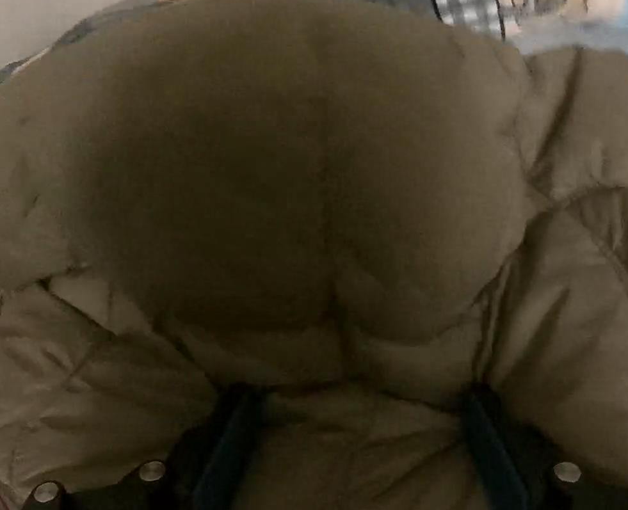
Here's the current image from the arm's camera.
Work out how far point 536,485 is from the camera's viewpoint.
5.8 cm
Point 80,11 and point 289,232: which one is nearer to the camera?
point 289,232
Report the depth value at point 296,509.
8.5 cm
